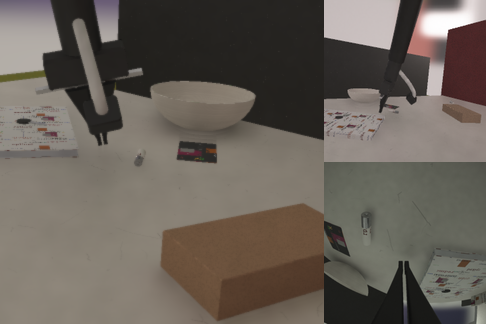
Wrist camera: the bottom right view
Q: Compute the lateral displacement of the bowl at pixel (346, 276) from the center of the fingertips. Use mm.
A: Around 126 mm to the left.
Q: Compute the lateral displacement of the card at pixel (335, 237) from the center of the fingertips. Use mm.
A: Around 120 mm to the left.
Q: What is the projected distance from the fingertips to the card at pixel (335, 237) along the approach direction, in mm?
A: 33 mm or so.
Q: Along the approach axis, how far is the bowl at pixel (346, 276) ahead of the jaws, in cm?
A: Roughly 1.7 cm ahead of the tips.
